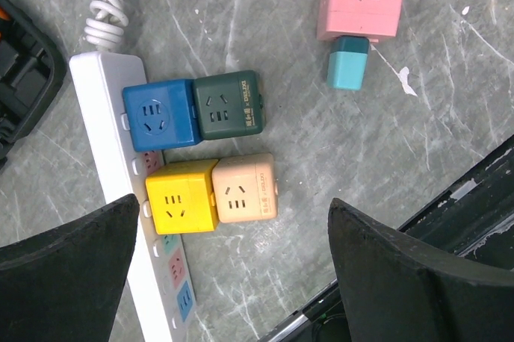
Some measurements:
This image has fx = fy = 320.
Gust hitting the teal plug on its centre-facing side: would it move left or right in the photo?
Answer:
right
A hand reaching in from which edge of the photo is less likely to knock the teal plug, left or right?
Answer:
left
